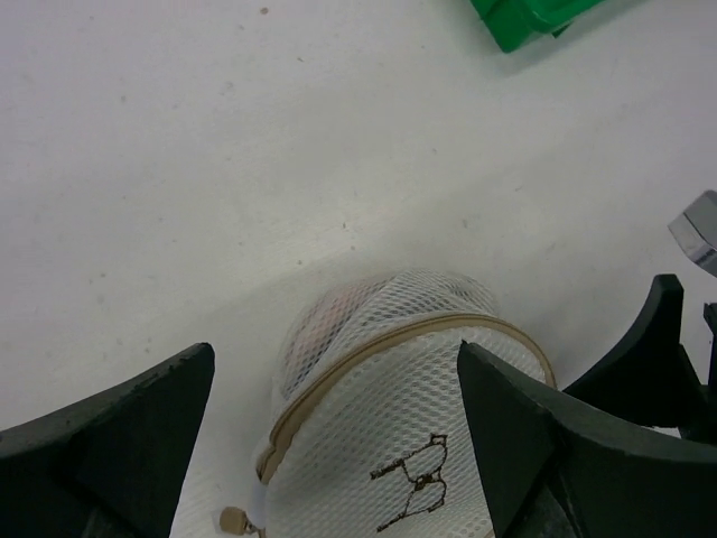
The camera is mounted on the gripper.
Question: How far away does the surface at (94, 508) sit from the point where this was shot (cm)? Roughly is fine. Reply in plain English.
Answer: The surface at (94, 508) lies at roughly 8 cm from the camera.

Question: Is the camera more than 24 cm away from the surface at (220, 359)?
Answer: Yes.

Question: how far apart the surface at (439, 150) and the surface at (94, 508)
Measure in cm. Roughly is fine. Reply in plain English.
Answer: The 3D distance between the surface at (439, 150) and the surface at (94, 508) comes to 34 cm.

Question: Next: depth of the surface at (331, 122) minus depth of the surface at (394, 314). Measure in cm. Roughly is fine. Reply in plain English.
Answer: Relative to the camera, the surface at (331, 122) is deeper than the surface at (394, 314) by 13 cm.

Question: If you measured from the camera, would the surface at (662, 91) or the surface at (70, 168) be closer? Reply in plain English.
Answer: Of the surface at (662, 91) and the surface at (70, 168), the camera is closer to the surface at (70, 168).

